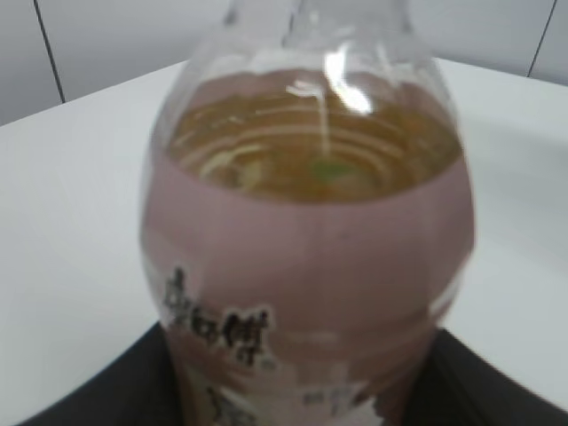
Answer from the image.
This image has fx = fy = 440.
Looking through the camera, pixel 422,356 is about 0.09 metres away.
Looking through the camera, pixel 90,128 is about 0.38 metres away.
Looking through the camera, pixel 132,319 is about 0.22 metres away.
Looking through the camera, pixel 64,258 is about 0.25 metres away.
